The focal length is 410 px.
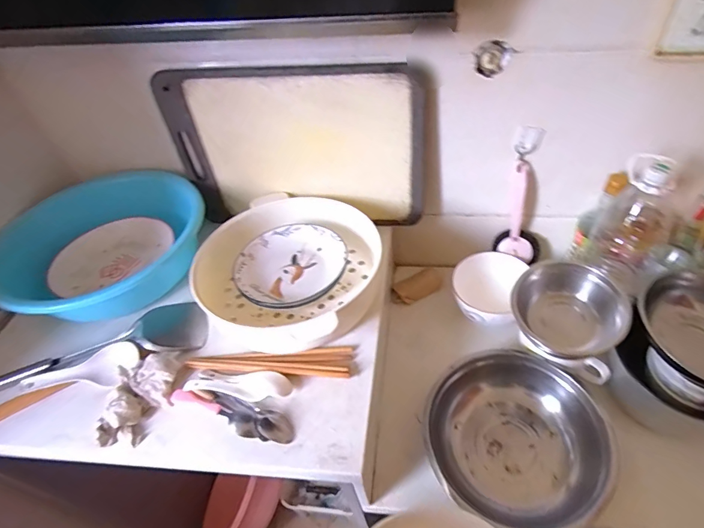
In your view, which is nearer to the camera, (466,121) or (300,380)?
(300,380)

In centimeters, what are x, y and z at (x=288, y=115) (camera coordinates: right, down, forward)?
(-10.1, -24.2, 68.0)

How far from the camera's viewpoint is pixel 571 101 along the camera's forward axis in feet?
2.06

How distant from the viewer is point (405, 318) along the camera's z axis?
0.83 m

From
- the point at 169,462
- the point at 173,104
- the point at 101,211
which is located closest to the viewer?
the point at 169,462

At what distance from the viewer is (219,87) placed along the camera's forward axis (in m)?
0.66

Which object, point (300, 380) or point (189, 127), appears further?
point (189, 127)

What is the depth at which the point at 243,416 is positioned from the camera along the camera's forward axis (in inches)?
21.69

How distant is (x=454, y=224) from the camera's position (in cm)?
96.6

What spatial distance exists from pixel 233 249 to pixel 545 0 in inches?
23.10

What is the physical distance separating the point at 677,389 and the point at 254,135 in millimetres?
764

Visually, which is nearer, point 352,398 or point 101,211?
point 352,398

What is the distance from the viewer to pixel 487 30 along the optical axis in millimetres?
556

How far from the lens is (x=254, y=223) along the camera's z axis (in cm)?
72.3

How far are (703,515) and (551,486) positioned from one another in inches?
8.09

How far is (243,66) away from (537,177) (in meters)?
0.53

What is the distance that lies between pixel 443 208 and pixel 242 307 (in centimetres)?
40.1

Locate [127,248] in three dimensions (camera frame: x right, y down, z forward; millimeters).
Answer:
(-409, -28, 790)

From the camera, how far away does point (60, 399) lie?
0.60m

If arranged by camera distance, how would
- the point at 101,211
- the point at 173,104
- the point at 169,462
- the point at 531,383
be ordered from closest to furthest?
the point at 169,462, the point at 531,383, the point at 173,104, the point at 101,211

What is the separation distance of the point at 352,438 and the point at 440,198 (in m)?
0.45

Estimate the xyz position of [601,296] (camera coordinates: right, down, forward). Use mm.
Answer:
(384, 50, 603)

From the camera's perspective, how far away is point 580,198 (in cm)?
71.1
